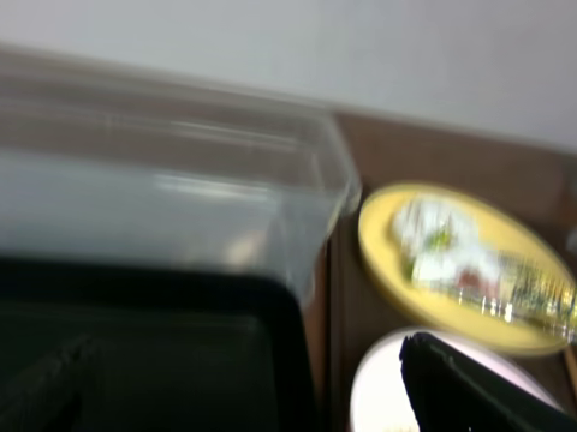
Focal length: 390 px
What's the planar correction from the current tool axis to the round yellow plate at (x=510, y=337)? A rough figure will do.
right: 20 centimetres; down: 14 centimetres

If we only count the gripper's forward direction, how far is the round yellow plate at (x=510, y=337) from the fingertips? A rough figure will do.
15 centimetres

